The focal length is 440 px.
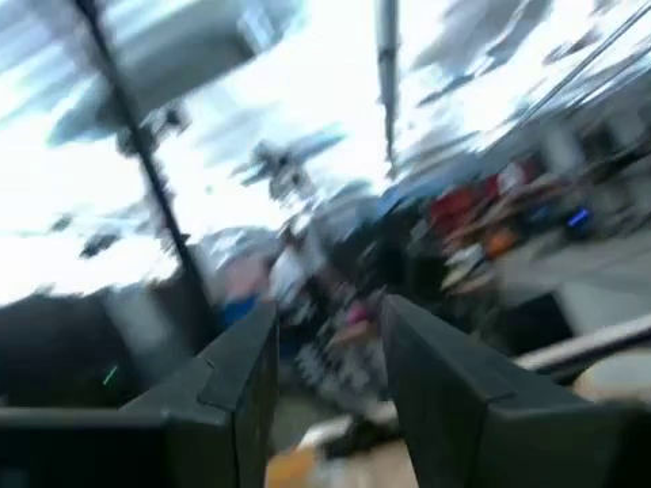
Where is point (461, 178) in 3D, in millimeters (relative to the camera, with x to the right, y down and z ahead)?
(1294, -630, 4343)

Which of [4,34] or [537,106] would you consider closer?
[4,34]

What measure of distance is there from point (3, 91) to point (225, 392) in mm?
3283

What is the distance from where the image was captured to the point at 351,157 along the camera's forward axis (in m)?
4.102

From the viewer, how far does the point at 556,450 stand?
0.165 feet

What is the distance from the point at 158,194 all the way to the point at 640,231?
469.7 centimetres

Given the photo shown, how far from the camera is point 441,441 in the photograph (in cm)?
7.9

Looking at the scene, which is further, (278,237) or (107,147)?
(278,237)

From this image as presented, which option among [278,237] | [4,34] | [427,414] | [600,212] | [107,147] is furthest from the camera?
[600,212]

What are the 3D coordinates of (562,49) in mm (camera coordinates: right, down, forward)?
(2039, -1686, 3975)

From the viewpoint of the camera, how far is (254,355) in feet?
0.233

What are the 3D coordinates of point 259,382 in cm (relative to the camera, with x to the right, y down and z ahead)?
(-1.1, 2.2, 6.9)

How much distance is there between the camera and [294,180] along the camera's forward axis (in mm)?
3930

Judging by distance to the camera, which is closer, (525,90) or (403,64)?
(403,64)

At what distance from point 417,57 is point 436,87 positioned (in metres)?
0.447

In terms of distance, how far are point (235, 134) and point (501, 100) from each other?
248.6 centimetres

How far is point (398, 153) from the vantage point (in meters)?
4.187

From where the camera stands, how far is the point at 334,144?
403.5 centimetres

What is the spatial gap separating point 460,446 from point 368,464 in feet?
2.322

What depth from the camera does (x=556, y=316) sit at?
227.3 centimetres

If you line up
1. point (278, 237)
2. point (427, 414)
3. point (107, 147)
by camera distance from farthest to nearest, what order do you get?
point (278, 237), point (107, 147), point (427, 414)

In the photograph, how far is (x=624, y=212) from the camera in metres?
4.286

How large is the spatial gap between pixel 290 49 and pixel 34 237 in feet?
7.785
